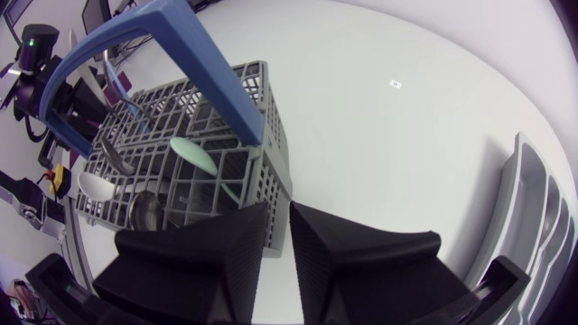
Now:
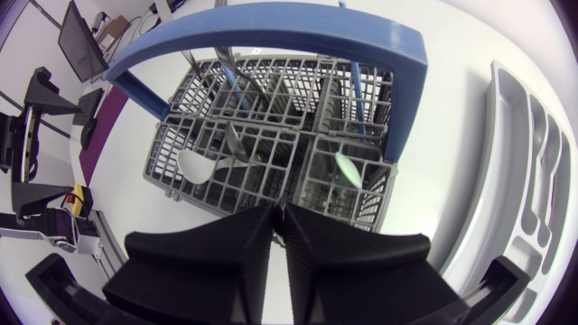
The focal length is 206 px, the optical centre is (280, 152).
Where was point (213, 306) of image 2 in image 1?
on the gripper
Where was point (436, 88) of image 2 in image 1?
[450, 158]
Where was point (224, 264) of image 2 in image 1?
on the gripper
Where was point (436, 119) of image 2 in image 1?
[442, 198]
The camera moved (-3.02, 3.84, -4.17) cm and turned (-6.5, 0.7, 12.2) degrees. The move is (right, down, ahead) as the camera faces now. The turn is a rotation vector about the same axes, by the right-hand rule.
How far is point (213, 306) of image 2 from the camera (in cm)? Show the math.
Same point in image 1: it moves with the camera, so can't triangulate
Depth: about 2.8 cm
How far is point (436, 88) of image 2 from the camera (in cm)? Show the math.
Same point in image 1: (450, 158)
Lens distortion: too large to triangulate
Depth: about 23.6 cm
